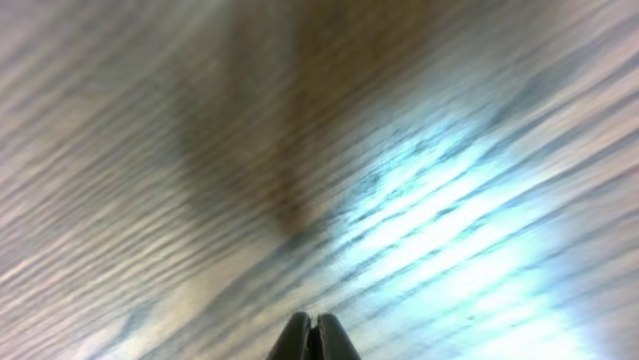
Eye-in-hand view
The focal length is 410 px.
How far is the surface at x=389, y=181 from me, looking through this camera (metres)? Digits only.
0.104
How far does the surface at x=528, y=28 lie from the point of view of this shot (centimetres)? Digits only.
8.6
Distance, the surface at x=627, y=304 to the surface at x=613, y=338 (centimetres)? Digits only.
1.5
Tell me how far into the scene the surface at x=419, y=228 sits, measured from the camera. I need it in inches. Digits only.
4.4
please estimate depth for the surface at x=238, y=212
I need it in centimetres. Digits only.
11.0
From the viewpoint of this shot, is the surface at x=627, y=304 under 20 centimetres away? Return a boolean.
True
